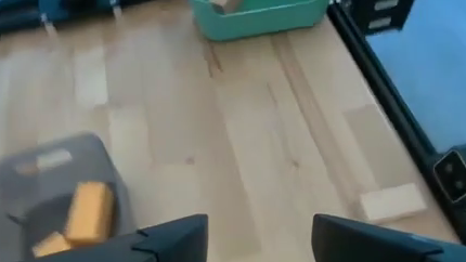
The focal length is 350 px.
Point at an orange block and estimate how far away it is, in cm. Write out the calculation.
Pixel: (88, 232)
Opposite edges: (70, 211), (110, 217)
Apparent size = √((110 - 70)² + (217 - 211)²) = 40 px
Physical size ≈ 4.1 cm
Depth = focal length · physical size / apparent size = 350 · 4.1 / 40 = 35.9 cm
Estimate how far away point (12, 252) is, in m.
0.36
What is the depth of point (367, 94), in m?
0.45
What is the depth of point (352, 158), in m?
0.40
